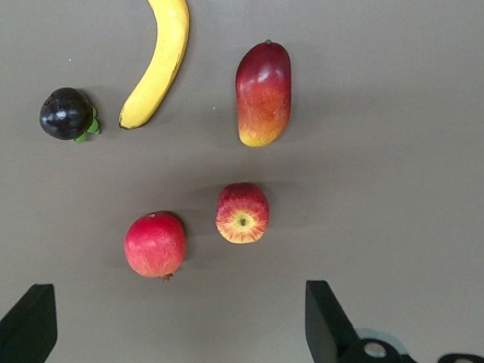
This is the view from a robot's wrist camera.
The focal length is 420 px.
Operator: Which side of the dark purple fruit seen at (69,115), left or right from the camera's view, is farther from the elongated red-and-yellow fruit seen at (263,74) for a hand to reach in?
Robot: Left
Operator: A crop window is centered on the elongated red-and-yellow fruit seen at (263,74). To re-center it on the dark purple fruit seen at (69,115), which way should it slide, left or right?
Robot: Left
